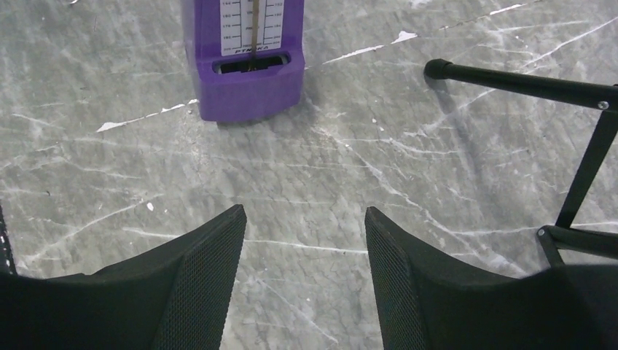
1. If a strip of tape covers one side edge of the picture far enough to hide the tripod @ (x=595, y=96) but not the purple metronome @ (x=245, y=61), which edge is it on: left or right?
right
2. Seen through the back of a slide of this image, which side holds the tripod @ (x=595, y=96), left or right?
left
